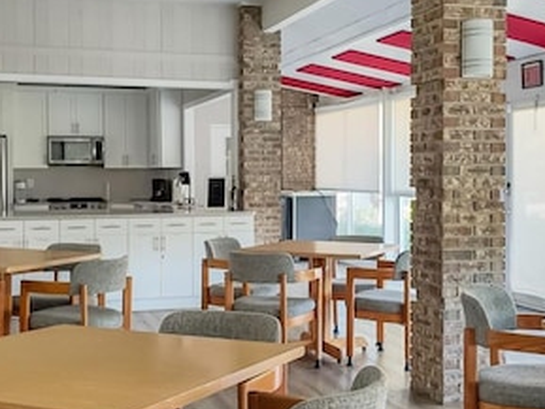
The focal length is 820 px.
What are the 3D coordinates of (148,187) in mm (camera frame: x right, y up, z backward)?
(-1874, 252, -12428)

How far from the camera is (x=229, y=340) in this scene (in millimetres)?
2808

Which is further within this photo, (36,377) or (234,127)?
(234,127)

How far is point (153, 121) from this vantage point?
1176cm

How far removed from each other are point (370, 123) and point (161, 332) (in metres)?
10.0

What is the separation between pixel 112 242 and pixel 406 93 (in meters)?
5.12

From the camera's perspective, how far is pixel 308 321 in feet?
19.3

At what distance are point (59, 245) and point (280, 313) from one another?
6.64 feet

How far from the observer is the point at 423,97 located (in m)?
5.32

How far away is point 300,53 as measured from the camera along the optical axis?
11278 millimetres

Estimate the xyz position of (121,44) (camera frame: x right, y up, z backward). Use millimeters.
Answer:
(-1679, 1781, -9238)

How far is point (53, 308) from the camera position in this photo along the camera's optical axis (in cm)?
556

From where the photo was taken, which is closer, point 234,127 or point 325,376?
point 325,376

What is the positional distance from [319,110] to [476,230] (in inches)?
377

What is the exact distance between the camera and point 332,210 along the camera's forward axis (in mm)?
14105

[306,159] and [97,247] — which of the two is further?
[306,159]

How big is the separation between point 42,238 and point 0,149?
9.41 ft

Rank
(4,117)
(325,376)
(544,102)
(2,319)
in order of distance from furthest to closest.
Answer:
1. (4,117)
2. (544,102)
3. (325,376)
4. (2,319)

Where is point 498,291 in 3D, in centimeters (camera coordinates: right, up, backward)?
(108, -42, -392)

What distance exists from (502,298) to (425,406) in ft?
4.52

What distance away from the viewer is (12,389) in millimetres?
2070

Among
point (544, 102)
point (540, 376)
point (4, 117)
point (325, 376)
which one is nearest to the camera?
point (540, 376)

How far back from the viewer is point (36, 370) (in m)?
2.31
